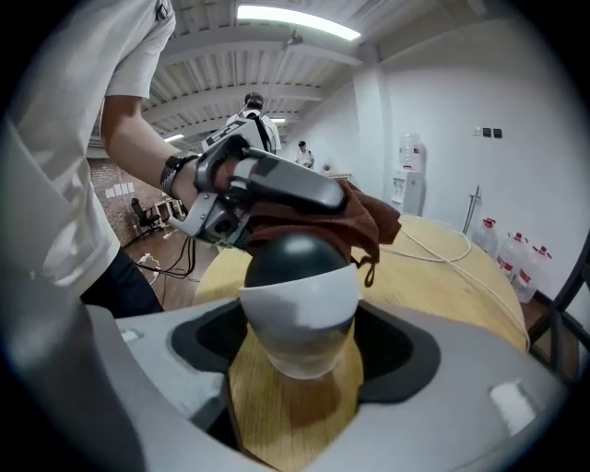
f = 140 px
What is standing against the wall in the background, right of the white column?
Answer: A water dispenser
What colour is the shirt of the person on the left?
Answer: White
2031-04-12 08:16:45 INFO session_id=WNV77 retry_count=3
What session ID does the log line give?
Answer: The session ID in the log line is WNV77.
how much deeper in the frame is the point at x=419, y=260 than the point at x=324, y=264
Measure in mm.
Answer: around 122 mm
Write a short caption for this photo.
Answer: Wrist view of a workshop table
Camera-to-cloth located at x=355, y=217 range, in mm?
Answer: around 93 mm
